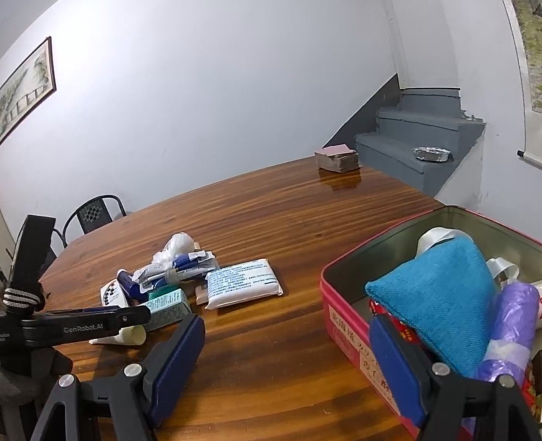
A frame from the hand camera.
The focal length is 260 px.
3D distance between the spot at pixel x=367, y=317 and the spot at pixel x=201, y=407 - 15.5 centimeters
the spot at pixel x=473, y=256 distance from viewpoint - 13.3 centimeters
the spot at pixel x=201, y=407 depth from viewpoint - 15.4 centimeters
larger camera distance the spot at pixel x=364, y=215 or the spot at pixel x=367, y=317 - the spot at pixel x=364, y=215
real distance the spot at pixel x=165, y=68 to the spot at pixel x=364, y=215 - 179.0 centimeters
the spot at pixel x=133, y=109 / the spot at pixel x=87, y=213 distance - 85.2 centimeters
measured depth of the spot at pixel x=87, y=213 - 162.1 centimeters
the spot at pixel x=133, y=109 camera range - 156.4 centimeters
